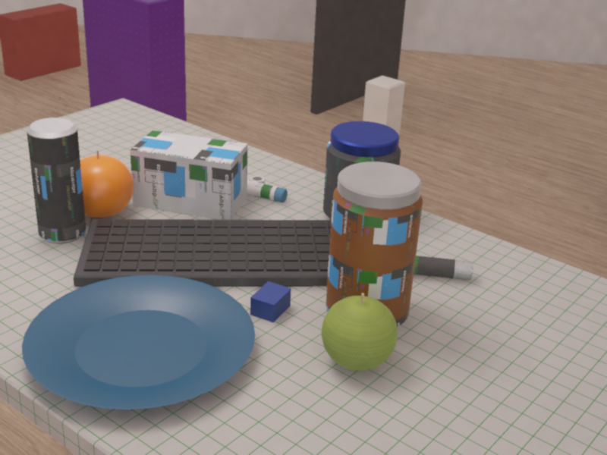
[request] Tell me the distance from the viewpoint to the plate seen at x=138, y=342. (Unit: mm) Digits only.
[reply] 796
[request] For the point at x=575, y=271 and the jar seen at x=375, y=236, whose distance to the camera is larger?
[reply] point at x=575, y=271
[request] Is the battery seen at x=443, y=268 less than 500mm from the camera?
[reply] no
